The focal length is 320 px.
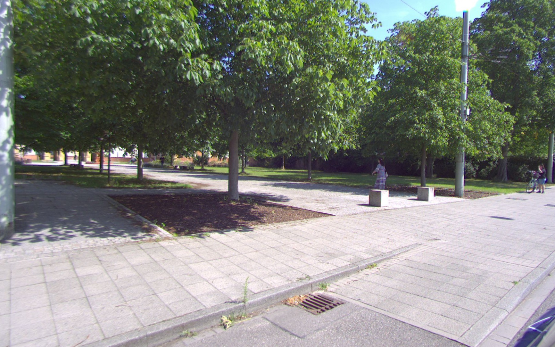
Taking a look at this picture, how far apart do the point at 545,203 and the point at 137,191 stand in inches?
594

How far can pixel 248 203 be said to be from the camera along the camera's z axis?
903cm

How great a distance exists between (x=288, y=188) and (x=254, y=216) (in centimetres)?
701

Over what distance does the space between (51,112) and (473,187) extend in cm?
2073

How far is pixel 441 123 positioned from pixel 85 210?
13672 mm

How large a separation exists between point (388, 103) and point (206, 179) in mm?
10430

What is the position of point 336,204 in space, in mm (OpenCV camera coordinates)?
(1799, 917, 9668)

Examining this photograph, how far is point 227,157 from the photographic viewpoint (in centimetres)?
5545

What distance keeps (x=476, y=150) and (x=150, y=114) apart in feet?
52.5

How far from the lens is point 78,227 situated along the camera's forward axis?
224 inches

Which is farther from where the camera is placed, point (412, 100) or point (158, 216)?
point (412, 100)

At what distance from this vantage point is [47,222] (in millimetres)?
5832

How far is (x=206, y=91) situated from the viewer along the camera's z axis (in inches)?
224

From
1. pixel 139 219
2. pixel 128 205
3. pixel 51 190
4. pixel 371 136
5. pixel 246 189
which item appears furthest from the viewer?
pixel 371 136

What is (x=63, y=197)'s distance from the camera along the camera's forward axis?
827cm

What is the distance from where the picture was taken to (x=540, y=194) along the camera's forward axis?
15.5 metres

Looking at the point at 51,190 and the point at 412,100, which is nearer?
the point at 51,190

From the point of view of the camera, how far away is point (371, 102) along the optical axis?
17972mm

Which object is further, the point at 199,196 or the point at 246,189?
the point at 246,189

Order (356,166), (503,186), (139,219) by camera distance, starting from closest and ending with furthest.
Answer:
(139,219), (503,186), (356,166)

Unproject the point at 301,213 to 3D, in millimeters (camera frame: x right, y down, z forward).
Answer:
(614, 994, 8242)

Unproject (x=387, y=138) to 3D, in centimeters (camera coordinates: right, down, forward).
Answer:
(540, -165, 1544)

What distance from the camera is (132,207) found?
7.81m
